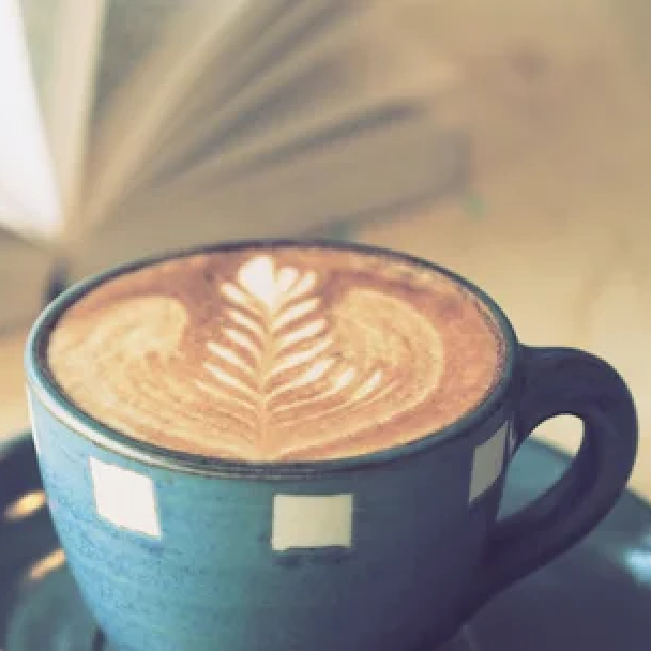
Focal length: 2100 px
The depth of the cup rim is 340 mm.
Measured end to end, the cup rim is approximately 81 mm.
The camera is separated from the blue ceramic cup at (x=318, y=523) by 342 mm.
